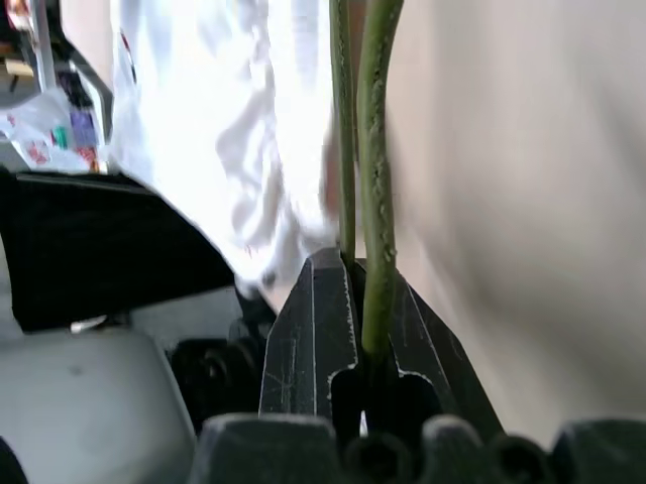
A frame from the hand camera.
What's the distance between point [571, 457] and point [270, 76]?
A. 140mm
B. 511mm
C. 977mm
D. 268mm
A
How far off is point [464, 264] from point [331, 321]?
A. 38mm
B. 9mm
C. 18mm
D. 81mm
D
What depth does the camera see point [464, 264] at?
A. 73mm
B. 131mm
B
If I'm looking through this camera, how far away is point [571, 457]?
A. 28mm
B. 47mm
B
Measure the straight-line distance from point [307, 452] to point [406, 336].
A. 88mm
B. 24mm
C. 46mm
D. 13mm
B
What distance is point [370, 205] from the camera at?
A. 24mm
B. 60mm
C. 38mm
B
